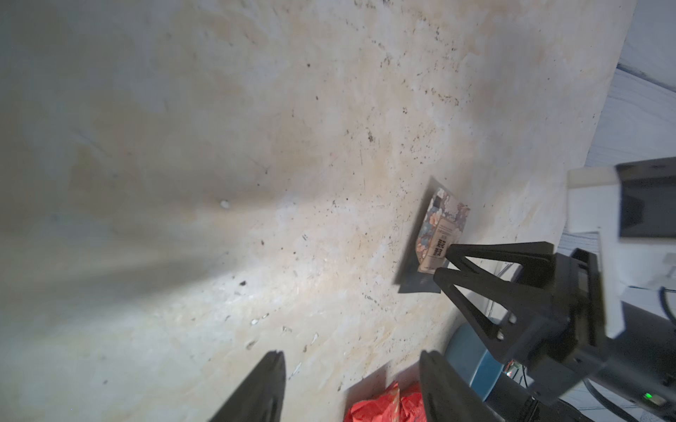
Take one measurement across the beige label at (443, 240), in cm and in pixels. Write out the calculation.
Physical size ≈ 4.9 cm
Endpoints: (428, 273), (452, 222)
Size in the image = sqrt((452 - 428)^2 + (273 - 222)^2) = 56 px
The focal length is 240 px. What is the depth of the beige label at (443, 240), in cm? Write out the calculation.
Depth = focal length * physical size / size in the image = 240 * 4.9 / 56 = 21.0 cm
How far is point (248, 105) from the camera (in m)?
0.102
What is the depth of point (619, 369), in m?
0.138
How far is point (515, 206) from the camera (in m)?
0.315
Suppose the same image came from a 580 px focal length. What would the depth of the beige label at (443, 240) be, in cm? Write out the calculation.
Depth = focal length * physical size / size in the image = 580 * 4.9 / 56 = 50.8 cm
